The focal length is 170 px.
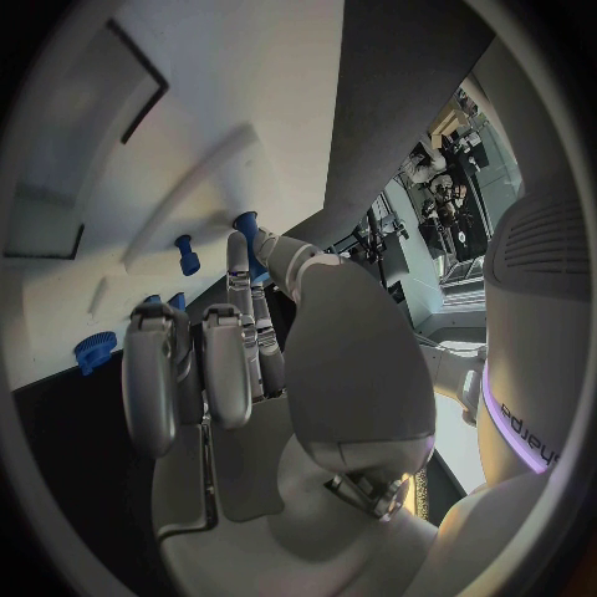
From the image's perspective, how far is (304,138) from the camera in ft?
0.293

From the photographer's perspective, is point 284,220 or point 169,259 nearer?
point 169,259

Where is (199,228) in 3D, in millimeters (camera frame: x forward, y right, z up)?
(102, -66, 38)

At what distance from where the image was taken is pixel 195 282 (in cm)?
18.1

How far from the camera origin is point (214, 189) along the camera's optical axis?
81 millimetres

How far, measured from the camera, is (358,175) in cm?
19.5

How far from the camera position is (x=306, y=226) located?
0.273m

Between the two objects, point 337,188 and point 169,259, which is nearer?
point 169,259

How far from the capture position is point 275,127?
2.84 inches

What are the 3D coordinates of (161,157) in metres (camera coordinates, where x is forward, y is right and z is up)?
(0.048, -0.057, 0.048)

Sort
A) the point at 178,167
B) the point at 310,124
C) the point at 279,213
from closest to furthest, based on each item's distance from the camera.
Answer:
the point at 178,167, the point at 310,124, the point at 279,213

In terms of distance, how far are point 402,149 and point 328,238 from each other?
29.2 centimetres

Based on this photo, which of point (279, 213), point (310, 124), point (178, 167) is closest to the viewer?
point (178, 167)

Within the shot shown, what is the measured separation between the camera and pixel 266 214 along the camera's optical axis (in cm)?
14.6

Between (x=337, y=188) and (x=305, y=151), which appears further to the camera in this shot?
(x=337, y=188)

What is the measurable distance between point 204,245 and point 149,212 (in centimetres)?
5.9

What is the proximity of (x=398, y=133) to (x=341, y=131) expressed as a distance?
90 millimetres

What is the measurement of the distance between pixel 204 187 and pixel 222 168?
0.041ft

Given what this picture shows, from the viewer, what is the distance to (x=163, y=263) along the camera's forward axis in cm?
10.5

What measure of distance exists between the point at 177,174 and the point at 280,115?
0.057 metres

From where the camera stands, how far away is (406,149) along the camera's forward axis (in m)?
0.167

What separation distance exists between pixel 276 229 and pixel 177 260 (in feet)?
0.372

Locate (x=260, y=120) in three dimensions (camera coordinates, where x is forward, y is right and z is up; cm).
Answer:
(6.4, -1.7, 7.0)
